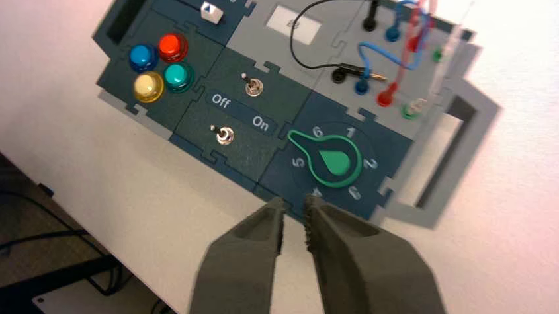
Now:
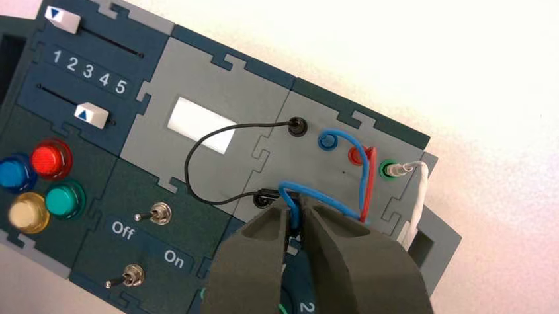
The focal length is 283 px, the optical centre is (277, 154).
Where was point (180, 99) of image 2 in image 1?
[278, 6]
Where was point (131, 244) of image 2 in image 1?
[226, 112]
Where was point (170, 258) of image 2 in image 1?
[257, 123]
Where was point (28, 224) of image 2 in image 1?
[148, 91]
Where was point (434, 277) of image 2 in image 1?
[478, 142]
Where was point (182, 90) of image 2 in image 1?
[280, 0]
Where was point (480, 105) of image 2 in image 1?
[516, 24]
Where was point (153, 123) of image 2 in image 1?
[255, 22]
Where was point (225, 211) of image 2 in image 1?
[306, 86]
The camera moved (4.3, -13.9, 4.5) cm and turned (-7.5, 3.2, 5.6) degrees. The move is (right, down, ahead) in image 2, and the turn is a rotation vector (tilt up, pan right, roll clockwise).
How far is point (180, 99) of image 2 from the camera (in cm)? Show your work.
Same point in image 1: (278, 6)
Lens distortion: small
With the camera's turn undone = (278, 6) rotated by (7.5, -3.2, -5.6) degrees = (244, -44)
Parallax in y = -44 - 99 = -143 px
Pixels from centre = -44 - 154 = -198 px
Depth = (focal length · move down - pixels from centre · move ahead) / parallax = (283 · (-13.9) - (-198) · 4.5) / (-143) = (-3933.7 - (-891)) / (-143) = -3042.7 / (-143) = 21.3 cm
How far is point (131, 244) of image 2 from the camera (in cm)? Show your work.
Same point in image 1: (226, 112)
Lens distortion: small
With the camera's turn undone = (226, 112) rotated by (7.5, -3.2, -5.6) degrees = (202, 79)
Parallax in y = 79 - 244 = -165 px
Pixels from centre = 79 - 154 = -75 px
Depth = (focal length · move down - pixels from centre · move ahead) / parallax = (283 · (-13.9) - (-75) · 4.5) / (-165) = (-3933.7 - (-337.5)) / (-165) = -3596.2 / (-165) = 21.8 cm
